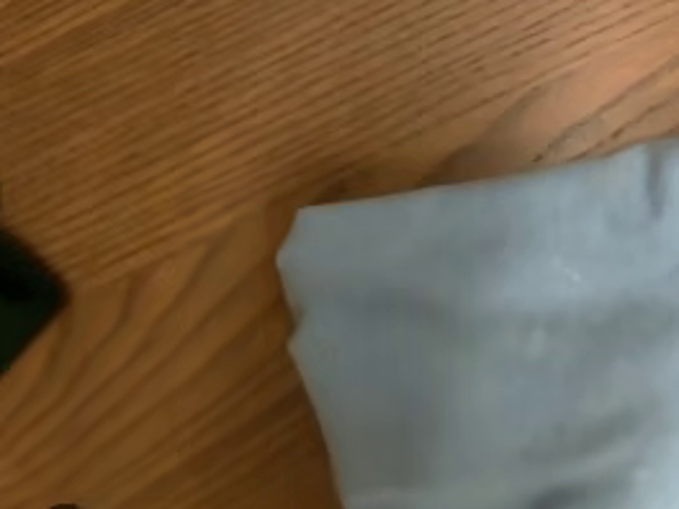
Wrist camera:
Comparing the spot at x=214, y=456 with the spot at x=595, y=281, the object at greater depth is the spot at x=214, y=456.
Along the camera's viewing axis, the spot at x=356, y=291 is 11.6 inches out.
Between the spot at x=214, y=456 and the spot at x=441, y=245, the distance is 4.9 inches.
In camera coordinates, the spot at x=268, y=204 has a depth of 12.7 inches.
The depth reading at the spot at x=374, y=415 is 11.8 inches.
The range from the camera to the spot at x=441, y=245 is 11.4 inches.
